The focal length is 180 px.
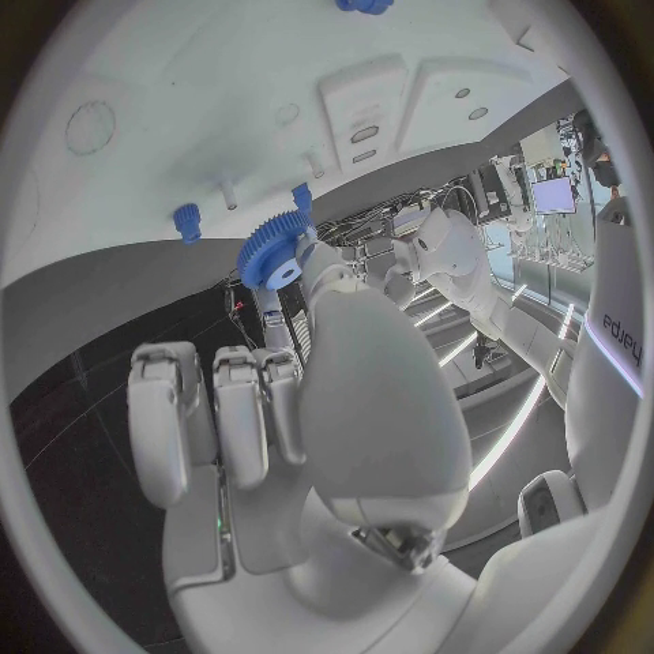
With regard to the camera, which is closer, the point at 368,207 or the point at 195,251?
the point at 195,251

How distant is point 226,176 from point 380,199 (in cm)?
42.6

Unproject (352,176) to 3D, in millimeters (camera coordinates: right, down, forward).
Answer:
(41, -157, 206)

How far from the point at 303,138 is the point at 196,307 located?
0.852 m

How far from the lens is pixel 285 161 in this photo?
0.422 feet

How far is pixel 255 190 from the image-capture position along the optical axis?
150 millimetres

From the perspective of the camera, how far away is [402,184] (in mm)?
336

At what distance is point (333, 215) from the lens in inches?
16.49

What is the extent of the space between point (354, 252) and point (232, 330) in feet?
2.729

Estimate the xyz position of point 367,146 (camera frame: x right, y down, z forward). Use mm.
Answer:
(42, -131, 132)

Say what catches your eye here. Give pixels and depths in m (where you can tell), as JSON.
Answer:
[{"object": "blue gear", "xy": [273, 252]}, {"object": "small blue peg", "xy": [185, 220], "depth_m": 0.111}]

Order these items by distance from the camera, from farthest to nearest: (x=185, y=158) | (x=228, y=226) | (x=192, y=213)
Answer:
(x=228, y=226), (x=192, y=213), (x=185, y=158)

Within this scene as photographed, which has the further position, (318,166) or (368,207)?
(368,207)

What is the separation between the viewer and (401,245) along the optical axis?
0.867 feet

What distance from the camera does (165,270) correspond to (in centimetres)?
20.1

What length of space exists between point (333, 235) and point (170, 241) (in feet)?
1.607

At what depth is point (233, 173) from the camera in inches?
4.38

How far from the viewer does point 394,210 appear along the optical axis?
0.510 m
